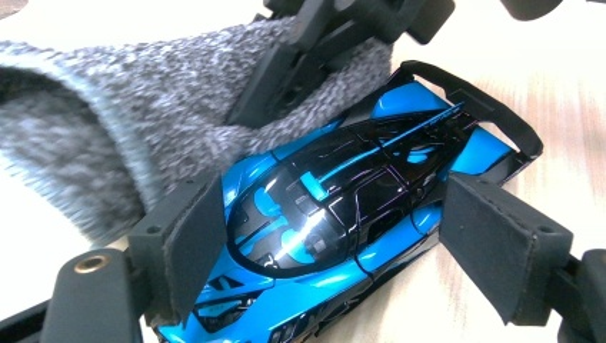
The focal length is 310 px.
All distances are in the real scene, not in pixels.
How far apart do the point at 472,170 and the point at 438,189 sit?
1.6 centimetres

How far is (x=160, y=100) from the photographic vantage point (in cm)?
8.7

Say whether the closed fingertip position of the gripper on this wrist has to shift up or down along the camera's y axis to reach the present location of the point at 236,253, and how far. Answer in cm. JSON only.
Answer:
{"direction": "down", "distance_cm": 1.8}

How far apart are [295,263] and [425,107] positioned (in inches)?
3.35

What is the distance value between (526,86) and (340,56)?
0.476 feet

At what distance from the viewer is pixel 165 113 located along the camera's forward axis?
0.087m

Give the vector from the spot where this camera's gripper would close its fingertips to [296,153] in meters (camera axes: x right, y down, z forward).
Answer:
(-0.012, -0.014, 0.001)

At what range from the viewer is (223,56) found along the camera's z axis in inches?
4.15

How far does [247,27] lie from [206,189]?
62 mm

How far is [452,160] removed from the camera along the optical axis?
115 millimetres

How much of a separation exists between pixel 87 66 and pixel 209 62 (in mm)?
36

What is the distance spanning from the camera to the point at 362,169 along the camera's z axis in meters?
0.104

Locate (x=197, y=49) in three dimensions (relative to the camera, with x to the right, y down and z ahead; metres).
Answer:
(-0.034, -0.040, 0.100)

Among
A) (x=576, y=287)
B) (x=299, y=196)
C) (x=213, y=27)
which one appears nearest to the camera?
(x=576, y=287)

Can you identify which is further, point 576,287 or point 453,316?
point 453,316

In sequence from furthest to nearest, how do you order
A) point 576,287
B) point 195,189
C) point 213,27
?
point 213,27 → point 195,189 → point 576,287

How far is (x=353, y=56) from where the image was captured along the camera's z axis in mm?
115

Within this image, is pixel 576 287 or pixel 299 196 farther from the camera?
pixel 299 196

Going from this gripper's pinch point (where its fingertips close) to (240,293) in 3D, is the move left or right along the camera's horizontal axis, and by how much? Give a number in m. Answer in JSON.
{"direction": "left", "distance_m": 0.028}

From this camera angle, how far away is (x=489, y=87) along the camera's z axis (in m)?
0.185

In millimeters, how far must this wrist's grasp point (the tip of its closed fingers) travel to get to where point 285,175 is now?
18

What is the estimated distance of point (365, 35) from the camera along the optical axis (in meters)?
0.093

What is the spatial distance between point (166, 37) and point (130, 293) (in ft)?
0.682

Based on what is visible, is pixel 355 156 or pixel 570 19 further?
pixel 570 19

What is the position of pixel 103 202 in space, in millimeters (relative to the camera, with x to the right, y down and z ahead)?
(-52, 8, 81)

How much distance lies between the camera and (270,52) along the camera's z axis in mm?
104

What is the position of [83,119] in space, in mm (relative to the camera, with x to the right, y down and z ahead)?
(-58, -14, 81)
